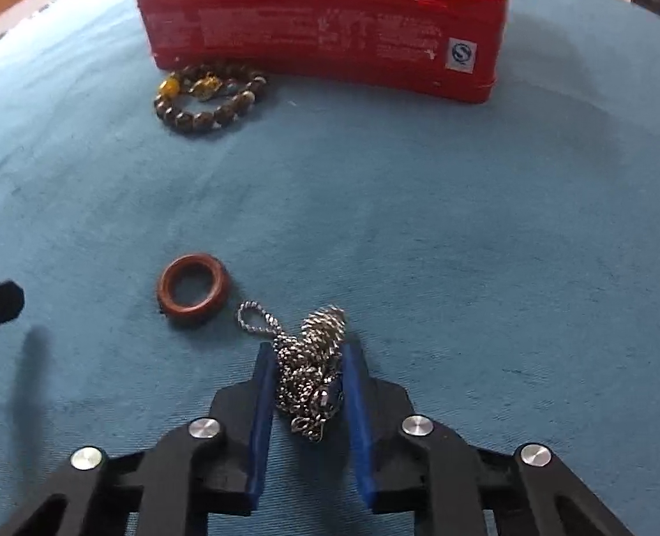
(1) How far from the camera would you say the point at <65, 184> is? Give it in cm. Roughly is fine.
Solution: 19
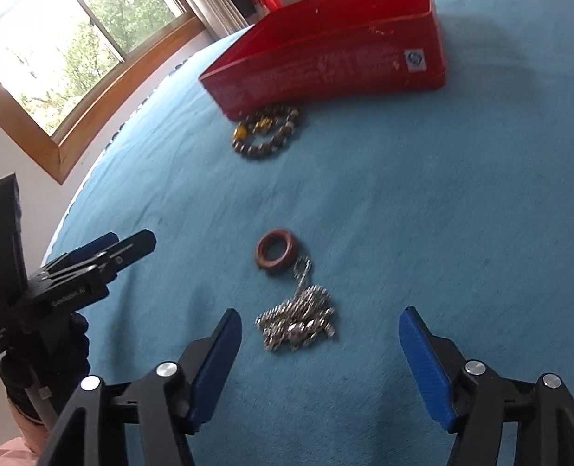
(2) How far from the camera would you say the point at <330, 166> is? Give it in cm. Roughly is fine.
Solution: 20
